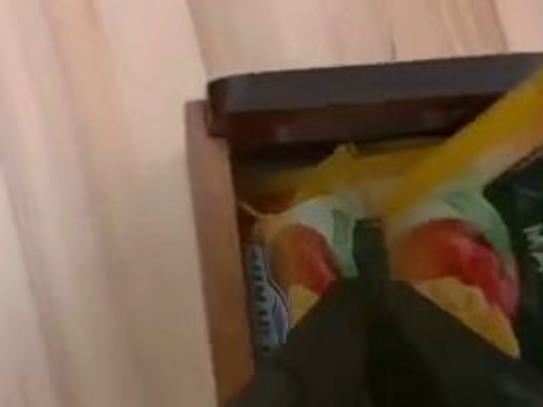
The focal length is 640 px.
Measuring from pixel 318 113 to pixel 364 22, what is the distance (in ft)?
0.259

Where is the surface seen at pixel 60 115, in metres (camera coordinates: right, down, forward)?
(-0.056, -0.023, 0.173)

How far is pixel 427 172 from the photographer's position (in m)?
0.122

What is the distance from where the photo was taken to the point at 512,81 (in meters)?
0.120

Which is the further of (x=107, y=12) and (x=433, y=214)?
(x=107, y=12)

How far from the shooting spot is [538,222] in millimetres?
108

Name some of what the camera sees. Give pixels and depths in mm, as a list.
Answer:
- mango-print sachet (314,257): 118 mm

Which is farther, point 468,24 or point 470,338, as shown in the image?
point 468,24

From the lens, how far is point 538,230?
0.108 meters

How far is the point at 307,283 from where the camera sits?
0.118 metres

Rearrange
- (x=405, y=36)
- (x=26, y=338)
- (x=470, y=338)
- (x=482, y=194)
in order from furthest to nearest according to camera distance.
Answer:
(x=405, y=36) > (x=26, y=338) > (x=482, y=194) > (x=470, y=338)

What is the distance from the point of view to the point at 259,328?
125mm

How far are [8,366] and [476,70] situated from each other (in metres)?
0.132

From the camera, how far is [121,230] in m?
0.172

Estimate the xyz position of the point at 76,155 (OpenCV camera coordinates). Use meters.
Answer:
(-0.051, -0.013, 0.172)

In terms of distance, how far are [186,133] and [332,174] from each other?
0.059 m

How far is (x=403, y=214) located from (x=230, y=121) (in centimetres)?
3.7

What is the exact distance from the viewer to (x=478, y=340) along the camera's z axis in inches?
3.11
